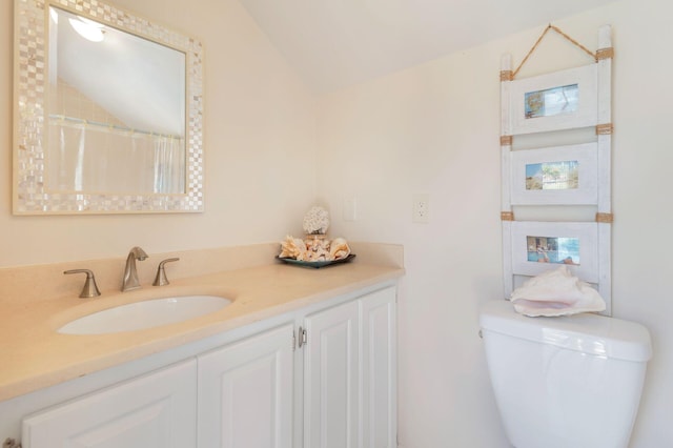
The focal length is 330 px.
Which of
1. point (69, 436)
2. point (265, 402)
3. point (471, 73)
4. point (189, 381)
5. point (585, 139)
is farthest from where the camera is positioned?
point (471, 73)

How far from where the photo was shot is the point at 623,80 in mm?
1016

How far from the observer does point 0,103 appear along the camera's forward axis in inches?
35.8

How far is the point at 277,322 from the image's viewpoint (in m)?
0.96

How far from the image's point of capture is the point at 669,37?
95 cm

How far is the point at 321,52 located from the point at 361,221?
0.86 metres

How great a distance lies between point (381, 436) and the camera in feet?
4.50

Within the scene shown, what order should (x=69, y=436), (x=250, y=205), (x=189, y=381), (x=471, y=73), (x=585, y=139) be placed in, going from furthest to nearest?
(x=250, y=205) > (x=471, y=73) > (x=585, y=139) > (x=189, y=381) > (x=69, y=436)

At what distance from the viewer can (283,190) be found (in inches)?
66.7

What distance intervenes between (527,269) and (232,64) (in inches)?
58.3

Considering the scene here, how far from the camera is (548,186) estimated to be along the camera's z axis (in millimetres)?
1136

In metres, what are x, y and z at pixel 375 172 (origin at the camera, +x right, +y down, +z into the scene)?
(0.19, -0.25, 1.61)

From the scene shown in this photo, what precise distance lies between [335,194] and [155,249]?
91cm

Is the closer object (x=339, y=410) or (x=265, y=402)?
(x=265, y=402)

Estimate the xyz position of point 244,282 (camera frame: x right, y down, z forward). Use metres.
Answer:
(-0.34, 0.22, 1.21)

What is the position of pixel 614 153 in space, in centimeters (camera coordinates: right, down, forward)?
(88, -22, 103)

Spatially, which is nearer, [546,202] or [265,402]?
[265,402]

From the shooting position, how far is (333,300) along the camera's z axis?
3.76ft

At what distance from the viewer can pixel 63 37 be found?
1011 millimetres

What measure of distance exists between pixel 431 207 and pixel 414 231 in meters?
0.13

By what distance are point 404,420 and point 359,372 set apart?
1.53ft

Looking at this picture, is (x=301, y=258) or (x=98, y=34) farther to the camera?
(x=301, y=258)

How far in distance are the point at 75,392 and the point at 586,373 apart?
120 centimetres
